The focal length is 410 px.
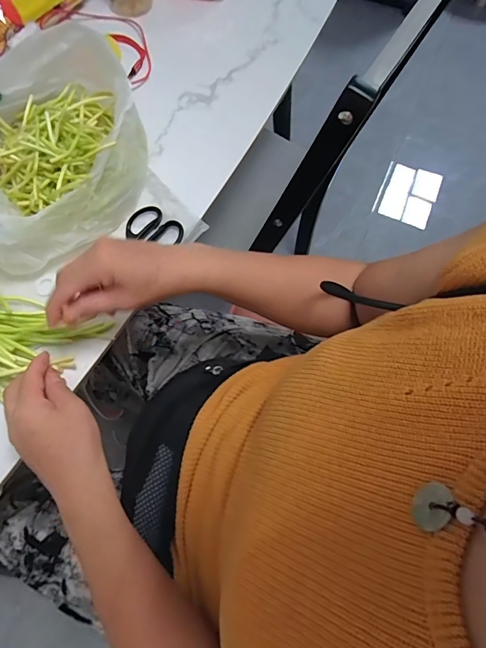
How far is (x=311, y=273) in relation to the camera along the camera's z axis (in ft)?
1.332

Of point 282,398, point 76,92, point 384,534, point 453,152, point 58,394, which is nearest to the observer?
point 384,534

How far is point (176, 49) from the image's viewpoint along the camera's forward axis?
77.2 cm

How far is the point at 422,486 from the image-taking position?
8.58 inches

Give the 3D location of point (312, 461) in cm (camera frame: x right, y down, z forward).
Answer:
(3.9, 8.0, 27.0)

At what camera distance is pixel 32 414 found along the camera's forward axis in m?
0.330

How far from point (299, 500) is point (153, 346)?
41.4cm

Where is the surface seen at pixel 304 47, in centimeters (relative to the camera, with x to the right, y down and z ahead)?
(10.2, -48.0, 67.4)

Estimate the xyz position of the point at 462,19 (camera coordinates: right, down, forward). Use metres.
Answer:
(1.021, -1.453, 1.928)

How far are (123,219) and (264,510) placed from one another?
367mm

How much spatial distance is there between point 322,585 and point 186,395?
0.827ft

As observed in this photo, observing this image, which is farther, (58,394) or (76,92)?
(76,92)

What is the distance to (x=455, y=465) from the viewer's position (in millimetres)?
210

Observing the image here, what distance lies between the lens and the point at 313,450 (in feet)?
0.897

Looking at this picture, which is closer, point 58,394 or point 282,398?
point 282,398

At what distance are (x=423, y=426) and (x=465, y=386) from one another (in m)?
0.029

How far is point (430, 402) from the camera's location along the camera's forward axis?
0.774 feet

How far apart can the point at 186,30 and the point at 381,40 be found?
1552 millimetres

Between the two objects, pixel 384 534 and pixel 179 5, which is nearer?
pixel 384 534

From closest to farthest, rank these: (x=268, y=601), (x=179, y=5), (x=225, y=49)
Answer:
(x=268, y=601) → (x=179, y=5) → (x=225, y=49)

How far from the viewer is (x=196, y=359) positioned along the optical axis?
596 mm

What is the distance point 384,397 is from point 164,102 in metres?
0.850

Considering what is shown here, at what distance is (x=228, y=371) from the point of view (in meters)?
0.453
